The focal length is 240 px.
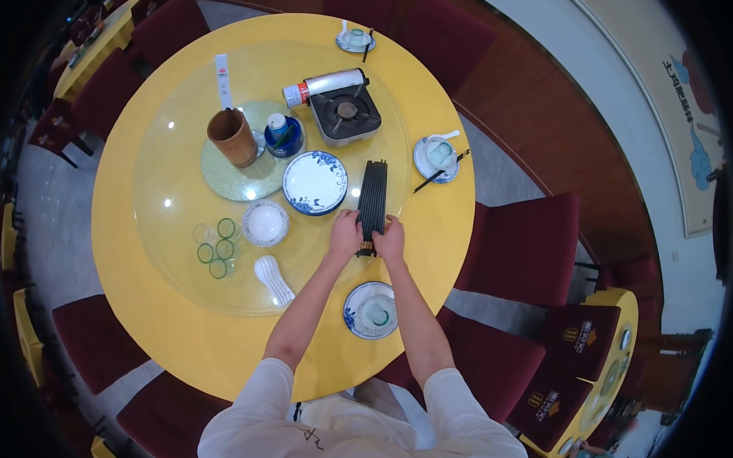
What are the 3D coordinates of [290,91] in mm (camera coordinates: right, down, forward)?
(-210, -378, 564)

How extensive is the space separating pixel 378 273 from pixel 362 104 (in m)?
0.47

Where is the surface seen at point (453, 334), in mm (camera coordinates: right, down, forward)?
(359, 437, 887)

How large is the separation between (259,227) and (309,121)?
0.36 metres

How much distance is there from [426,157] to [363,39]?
563mm

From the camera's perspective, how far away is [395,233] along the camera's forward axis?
56.8cm

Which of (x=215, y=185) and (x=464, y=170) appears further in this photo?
(x=464, y=170)

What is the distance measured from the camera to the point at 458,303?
1.48 m

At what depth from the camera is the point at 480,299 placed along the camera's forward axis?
1.51 meters

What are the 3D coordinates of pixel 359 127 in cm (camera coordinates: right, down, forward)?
(-1.8, -26.7, 59.5)

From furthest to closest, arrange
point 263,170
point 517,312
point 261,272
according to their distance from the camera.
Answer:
point 517,312 → point 263,170 → point 261,272

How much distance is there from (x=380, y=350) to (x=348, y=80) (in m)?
0.79

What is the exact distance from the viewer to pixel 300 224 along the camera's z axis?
0.63 meters

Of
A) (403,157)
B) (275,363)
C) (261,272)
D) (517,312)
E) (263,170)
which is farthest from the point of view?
(517,312)

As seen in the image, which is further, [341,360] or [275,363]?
[341,360]

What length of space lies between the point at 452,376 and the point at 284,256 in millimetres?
494

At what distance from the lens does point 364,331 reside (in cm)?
60.0

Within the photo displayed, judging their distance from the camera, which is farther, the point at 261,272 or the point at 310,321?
the point at 261,272

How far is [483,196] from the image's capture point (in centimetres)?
154.9

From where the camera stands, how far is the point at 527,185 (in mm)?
1705

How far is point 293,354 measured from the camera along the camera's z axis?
0.37 meters

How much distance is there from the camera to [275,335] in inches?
15.10

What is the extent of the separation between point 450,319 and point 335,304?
23.81 inches
